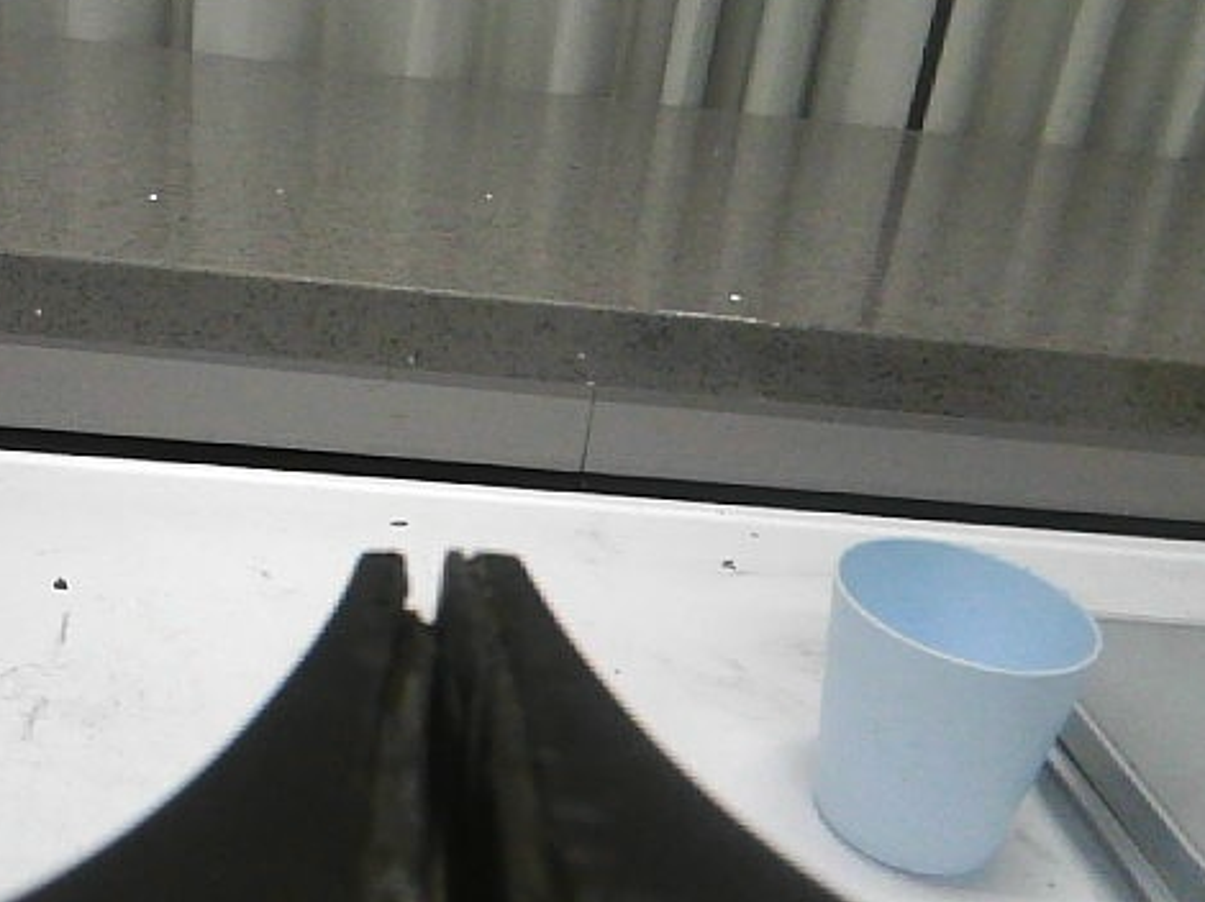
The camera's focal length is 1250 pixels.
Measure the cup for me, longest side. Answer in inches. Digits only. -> 4.1
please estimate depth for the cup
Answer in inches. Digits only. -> 14.0
